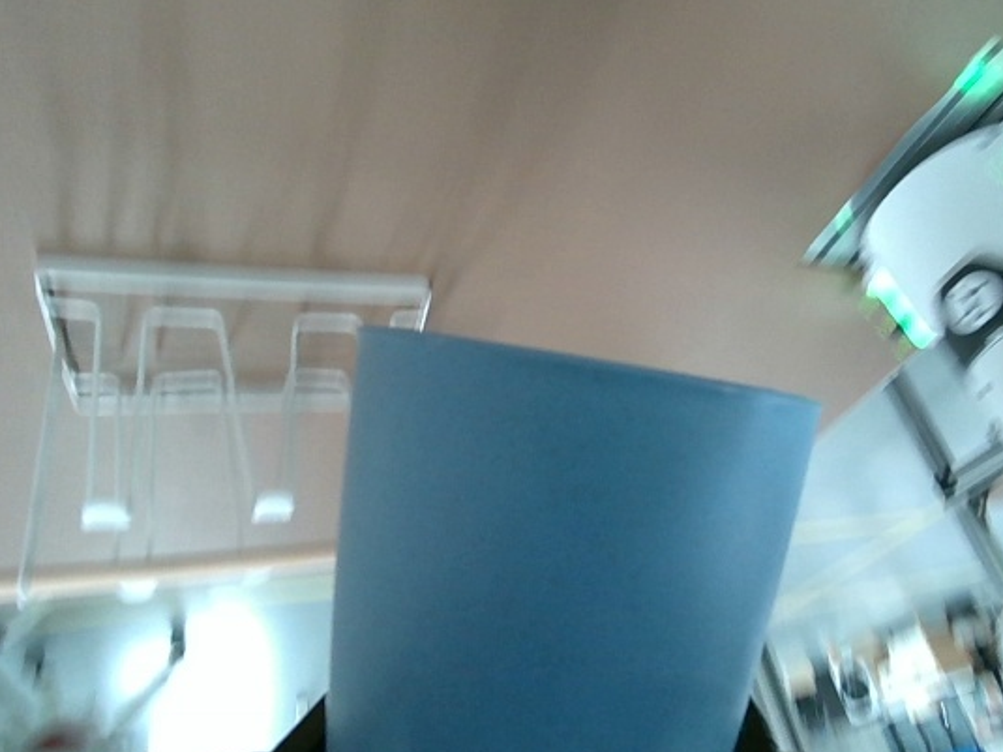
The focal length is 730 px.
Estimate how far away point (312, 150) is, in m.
0.39
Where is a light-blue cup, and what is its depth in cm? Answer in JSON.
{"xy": [567, 527], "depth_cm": 9.1}
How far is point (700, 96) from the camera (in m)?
0.43
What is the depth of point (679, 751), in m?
0.10
